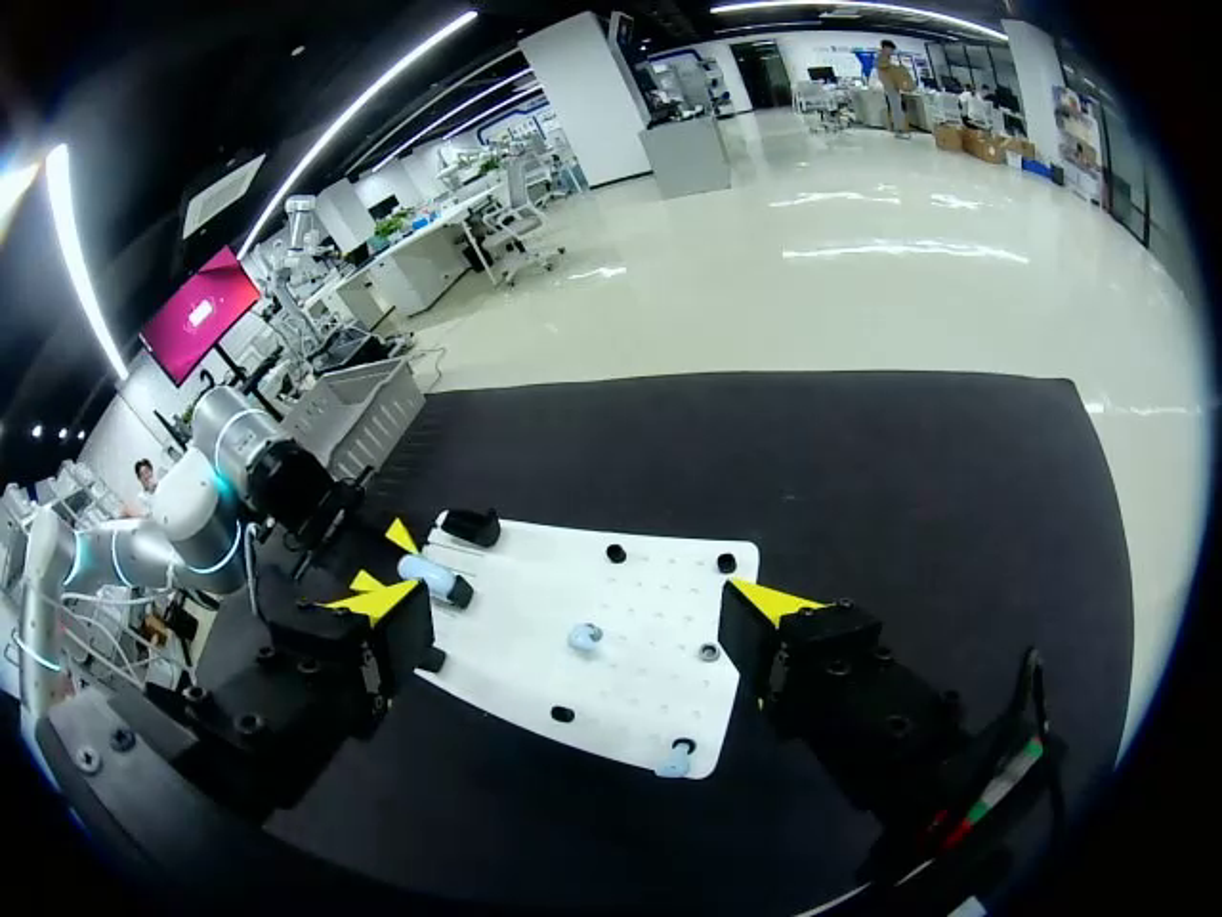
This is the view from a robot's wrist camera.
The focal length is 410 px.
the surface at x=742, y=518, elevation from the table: 0.0 cm
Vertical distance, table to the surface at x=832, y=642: 18.1 cm
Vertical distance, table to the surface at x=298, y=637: 22.0 cm
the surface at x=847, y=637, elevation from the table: 18.0 cm
